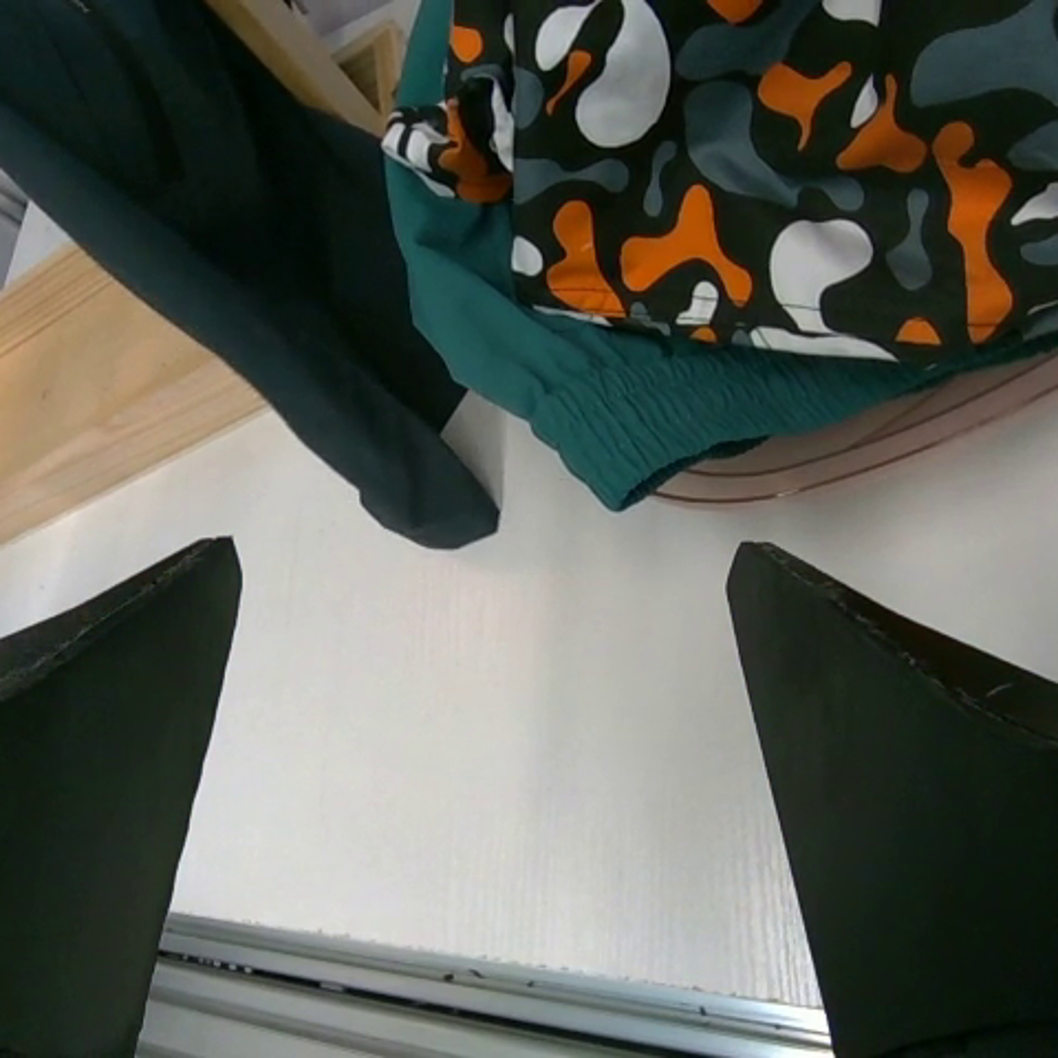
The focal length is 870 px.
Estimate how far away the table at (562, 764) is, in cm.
44.3
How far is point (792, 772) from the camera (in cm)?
13.1
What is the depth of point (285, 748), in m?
0.51
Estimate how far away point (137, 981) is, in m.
0.12
